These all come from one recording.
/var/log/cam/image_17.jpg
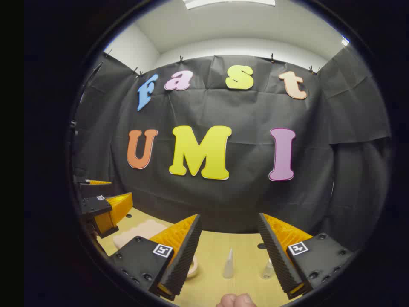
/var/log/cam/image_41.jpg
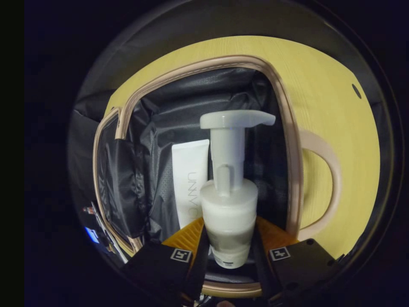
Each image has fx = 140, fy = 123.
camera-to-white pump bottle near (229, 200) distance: 8.1 cm
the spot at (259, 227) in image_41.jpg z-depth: 9.8 cm
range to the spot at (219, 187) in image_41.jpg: 8.8 cm
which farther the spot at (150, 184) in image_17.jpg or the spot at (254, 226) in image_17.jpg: the spot at (150, 184) in image_17.jpg
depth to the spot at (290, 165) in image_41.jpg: 9.6 cm
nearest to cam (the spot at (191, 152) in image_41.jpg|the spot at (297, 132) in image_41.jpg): the spot at (297, 132) in image_41.jpg
